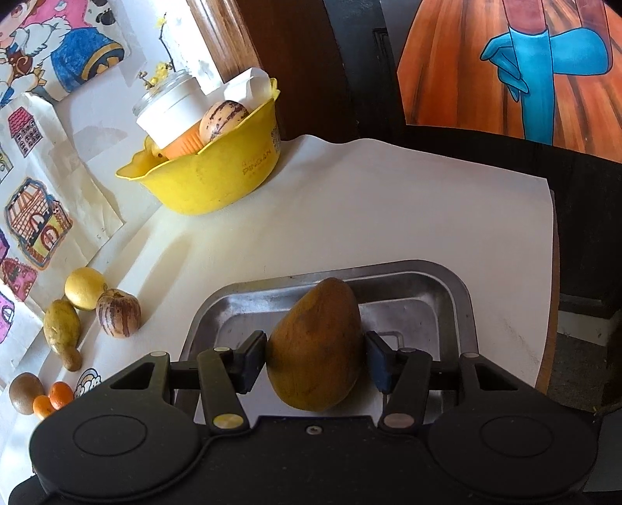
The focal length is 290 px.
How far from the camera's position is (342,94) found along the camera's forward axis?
0.484m

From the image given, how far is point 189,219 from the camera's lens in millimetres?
338

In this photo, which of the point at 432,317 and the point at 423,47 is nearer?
the point at 432,317

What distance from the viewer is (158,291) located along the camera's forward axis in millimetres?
271

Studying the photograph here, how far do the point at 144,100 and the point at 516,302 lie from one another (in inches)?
14.90

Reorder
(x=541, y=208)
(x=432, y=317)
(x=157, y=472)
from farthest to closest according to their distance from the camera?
1. (x=541, y=208)
2. (x=432, y=317)
3. (x=157, y=472)

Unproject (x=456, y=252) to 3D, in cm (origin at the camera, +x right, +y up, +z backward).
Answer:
(10.8, 1.2, -20.1)

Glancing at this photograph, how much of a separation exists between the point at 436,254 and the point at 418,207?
0.180 feet

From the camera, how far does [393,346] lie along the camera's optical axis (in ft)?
0.537

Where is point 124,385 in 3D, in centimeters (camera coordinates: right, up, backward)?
(-5.3, -3.3, -6.4)

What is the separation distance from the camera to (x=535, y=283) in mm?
164

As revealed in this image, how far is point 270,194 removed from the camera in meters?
0.314

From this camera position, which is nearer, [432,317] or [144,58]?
[432,317]

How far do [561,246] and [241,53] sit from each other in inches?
27.62

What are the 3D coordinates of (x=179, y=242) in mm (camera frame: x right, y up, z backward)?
(-157, 29, -313)

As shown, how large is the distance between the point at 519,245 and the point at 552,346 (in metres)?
0.085

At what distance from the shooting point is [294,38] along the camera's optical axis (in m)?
0.341

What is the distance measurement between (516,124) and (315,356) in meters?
0.542

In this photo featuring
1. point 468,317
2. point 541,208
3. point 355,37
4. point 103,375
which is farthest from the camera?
point 355,37

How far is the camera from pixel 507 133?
1.341 ft

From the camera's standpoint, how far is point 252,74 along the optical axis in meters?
0.272

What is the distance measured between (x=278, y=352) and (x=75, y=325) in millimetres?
304

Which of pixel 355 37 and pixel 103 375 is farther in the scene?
pixel 355 37
